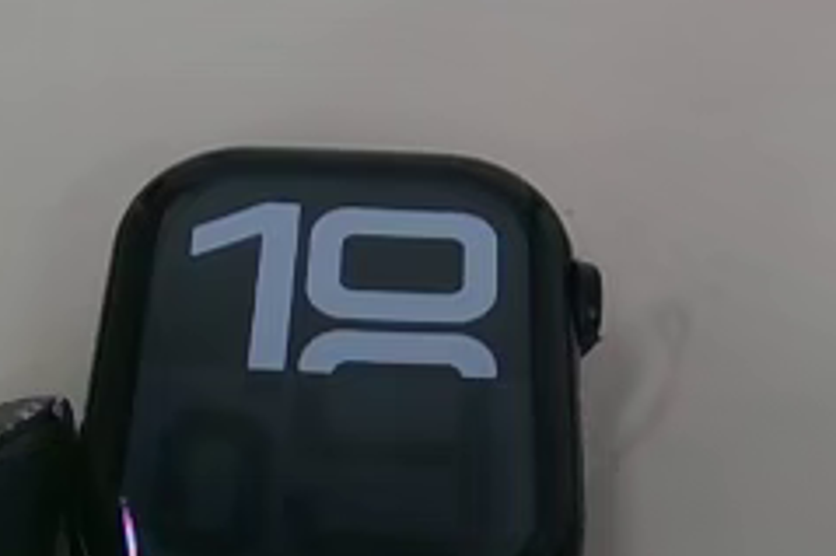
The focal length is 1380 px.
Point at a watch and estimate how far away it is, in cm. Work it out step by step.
Location: (330, 470)
Endpoints: (92, 386), (577, 424)
Size in the image = √((577 - 92)² + (424 - 386)²) = 486 px
Real size ≈ 3.2 cm
Distance = focal length × real size / size in the image = 1380 × 3.2 / 486 = 9.1 cm
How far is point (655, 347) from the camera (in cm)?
10.1
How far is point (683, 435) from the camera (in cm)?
9.8
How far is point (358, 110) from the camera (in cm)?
11.2
